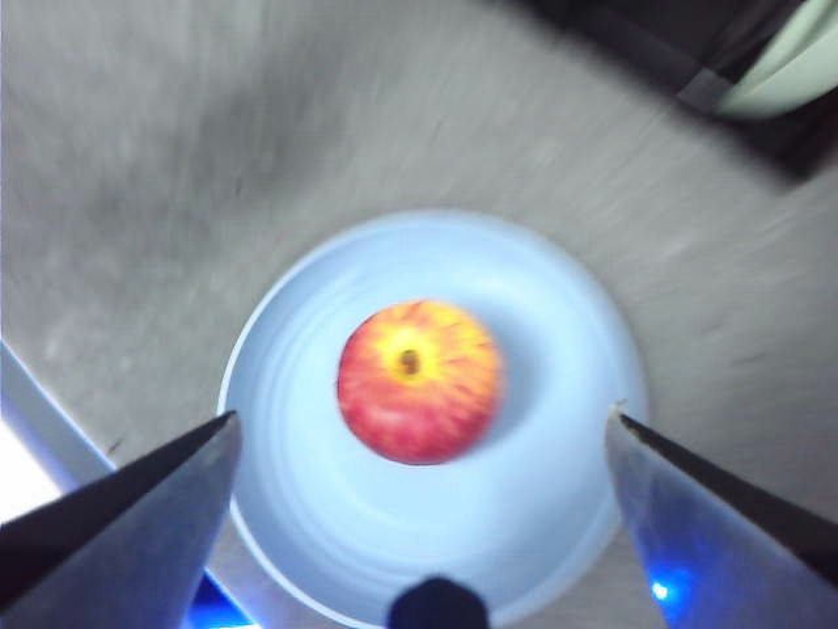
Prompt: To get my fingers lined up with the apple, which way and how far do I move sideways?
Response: 0.004 metres to the left, more or less.

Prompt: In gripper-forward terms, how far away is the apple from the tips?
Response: It's 0.097 metres.

